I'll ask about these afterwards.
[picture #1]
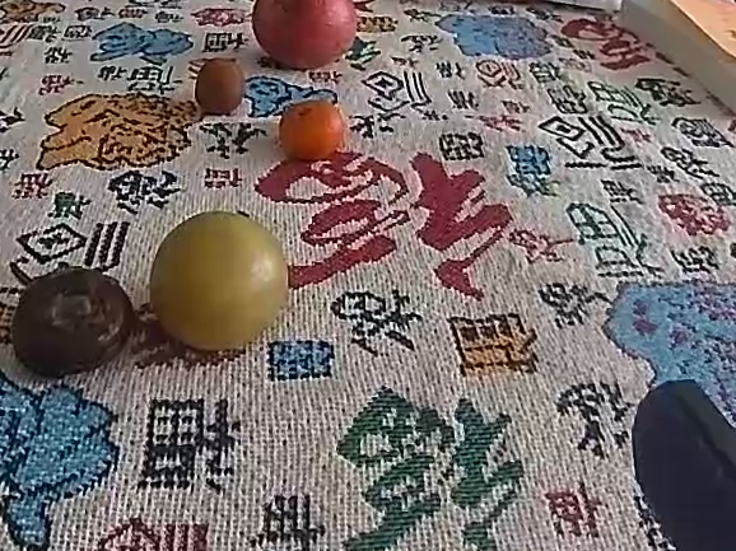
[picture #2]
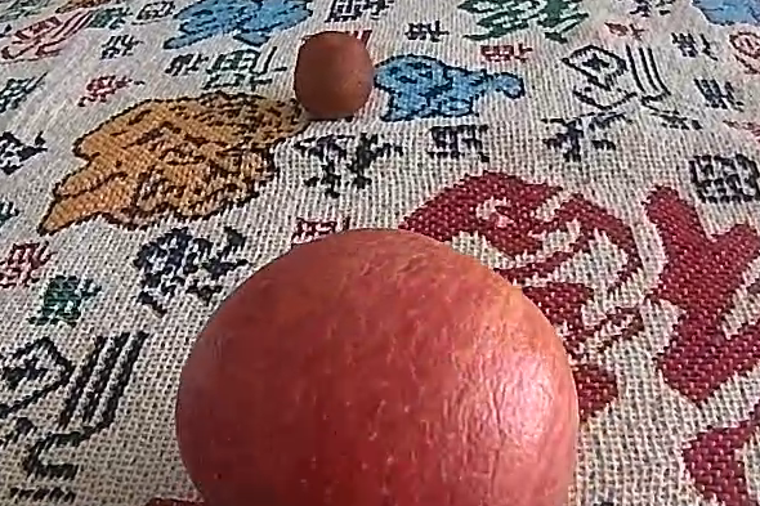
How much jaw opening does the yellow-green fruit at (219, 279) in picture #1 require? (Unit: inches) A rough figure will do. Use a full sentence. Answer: A grasp on the yellow-green fruit at (219, 279) in picture #1 requires a jaw opening of about 2 inches.
